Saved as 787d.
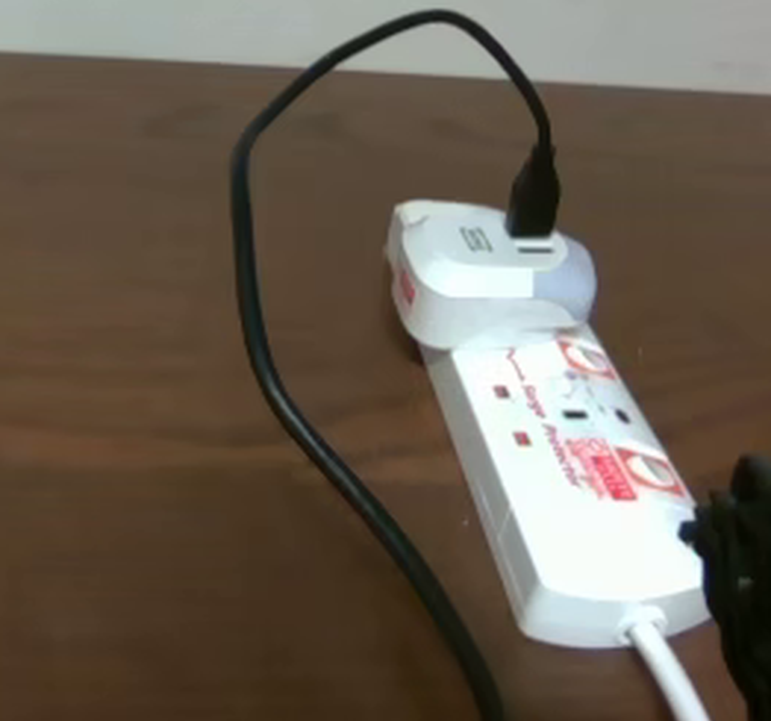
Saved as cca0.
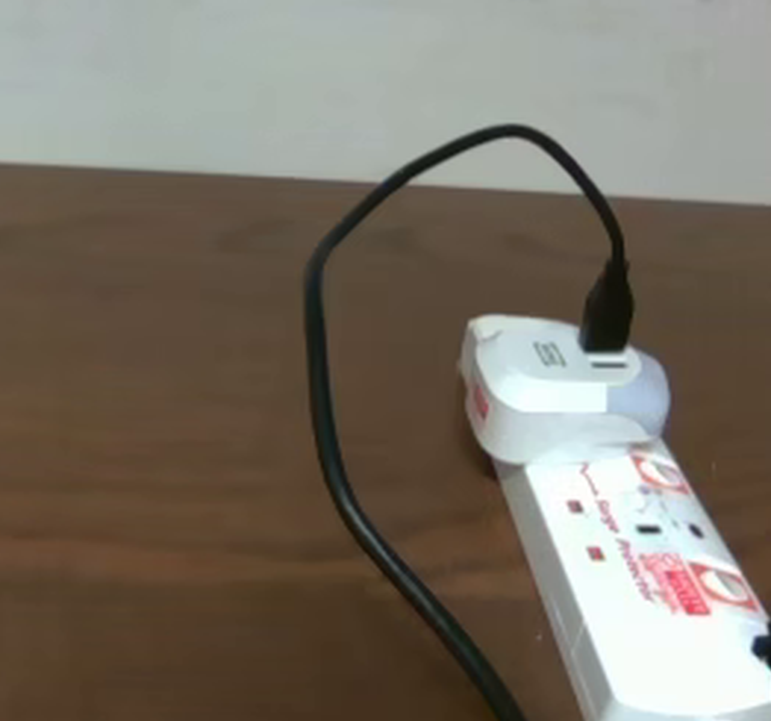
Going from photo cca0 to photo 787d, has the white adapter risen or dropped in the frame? risen
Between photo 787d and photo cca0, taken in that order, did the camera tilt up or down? up
